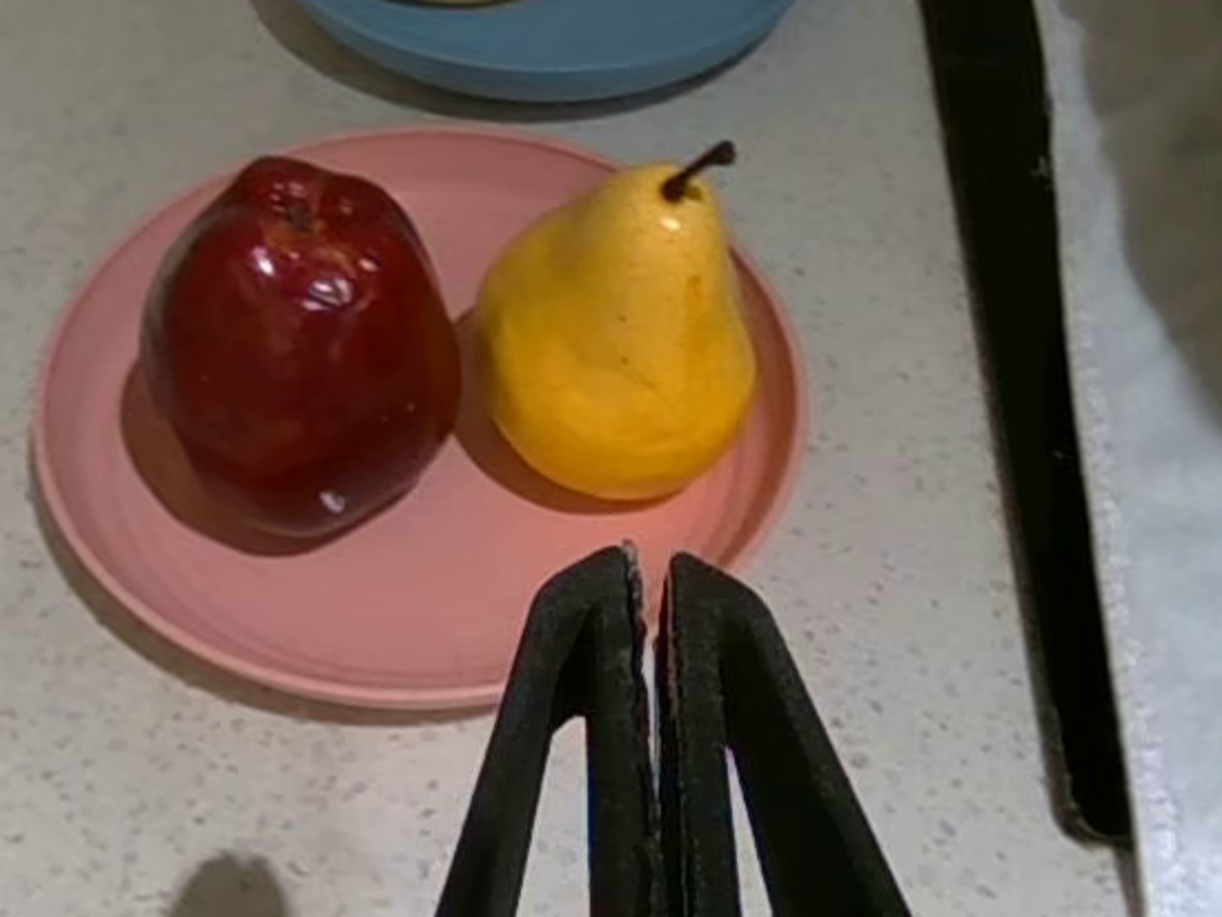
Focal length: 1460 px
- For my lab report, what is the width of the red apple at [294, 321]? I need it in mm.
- 70 mm
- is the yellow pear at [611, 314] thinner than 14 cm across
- Yep
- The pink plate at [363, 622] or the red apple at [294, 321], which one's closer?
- The red apple
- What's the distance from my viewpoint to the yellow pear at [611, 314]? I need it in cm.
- 33.4 cm
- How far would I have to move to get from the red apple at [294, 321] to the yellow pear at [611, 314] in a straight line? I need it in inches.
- 2.9 in
